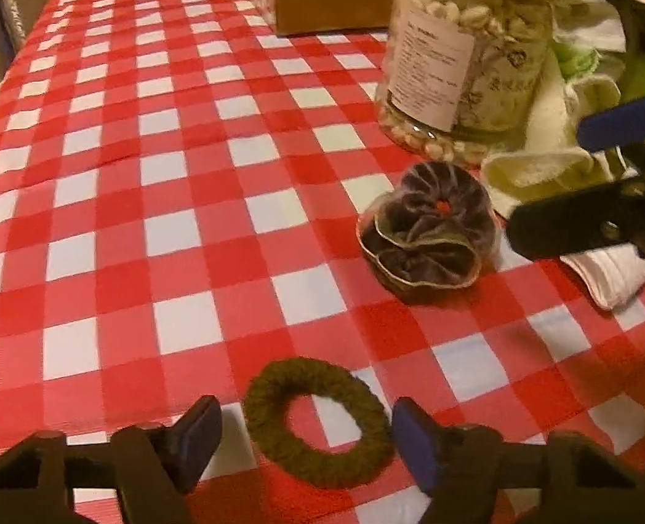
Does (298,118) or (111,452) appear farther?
(298,118)

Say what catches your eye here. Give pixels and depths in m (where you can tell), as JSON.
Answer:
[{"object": "olive-brown knitted hair tie", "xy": [315, 425]}, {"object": "red-and-white checked tablecloth", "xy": [172, 200], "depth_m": 0.236}]

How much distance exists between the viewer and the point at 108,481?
0.080 metres

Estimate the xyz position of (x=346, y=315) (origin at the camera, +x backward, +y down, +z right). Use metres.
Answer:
(-0.195, 0.023, 0.010)

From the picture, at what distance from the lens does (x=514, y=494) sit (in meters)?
0.142

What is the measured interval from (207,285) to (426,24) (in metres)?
0.176

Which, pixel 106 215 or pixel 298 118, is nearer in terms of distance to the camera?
pixel 106 215

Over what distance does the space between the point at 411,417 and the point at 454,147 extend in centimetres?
18.5

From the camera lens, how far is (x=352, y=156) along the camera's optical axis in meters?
0.268

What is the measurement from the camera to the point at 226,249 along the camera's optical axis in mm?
216

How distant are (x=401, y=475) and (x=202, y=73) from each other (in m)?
0.311

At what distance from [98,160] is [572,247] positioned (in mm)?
258

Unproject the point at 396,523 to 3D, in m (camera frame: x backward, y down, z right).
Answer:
(-0.138, 0.090, 0.026)

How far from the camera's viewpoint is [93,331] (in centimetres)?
18.2

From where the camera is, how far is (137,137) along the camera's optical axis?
0.271 meters

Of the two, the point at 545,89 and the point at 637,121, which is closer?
the point at 637,121

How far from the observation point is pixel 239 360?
178 millimetres

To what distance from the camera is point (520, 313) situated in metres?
0.201
